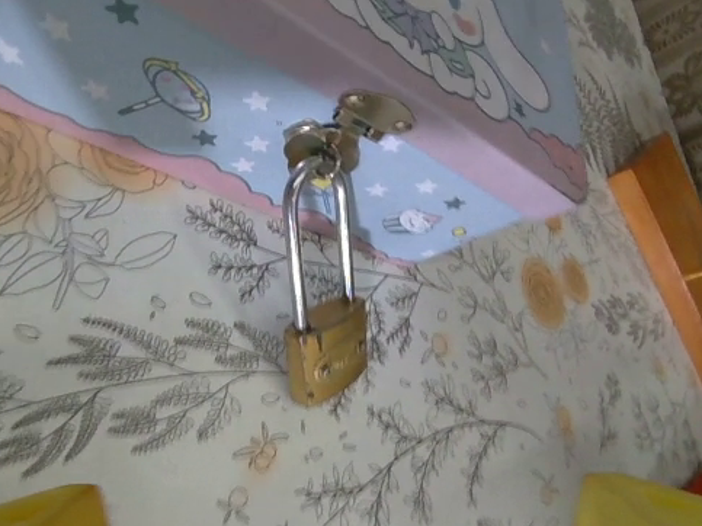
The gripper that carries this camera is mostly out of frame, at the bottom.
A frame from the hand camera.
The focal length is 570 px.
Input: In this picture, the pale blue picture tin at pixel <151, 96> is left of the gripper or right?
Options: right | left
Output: left
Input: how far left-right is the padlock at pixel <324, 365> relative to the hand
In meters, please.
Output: 0.003 m left
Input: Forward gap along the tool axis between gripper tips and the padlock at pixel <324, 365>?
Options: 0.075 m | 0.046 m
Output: 0.075 m
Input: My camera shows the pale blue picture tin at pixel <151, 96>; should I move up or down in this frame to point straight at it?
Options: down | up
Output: up
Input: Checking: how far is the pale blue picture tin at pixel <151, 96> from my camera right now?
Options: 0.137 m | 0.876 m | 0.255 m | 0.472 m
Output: 0.137 m
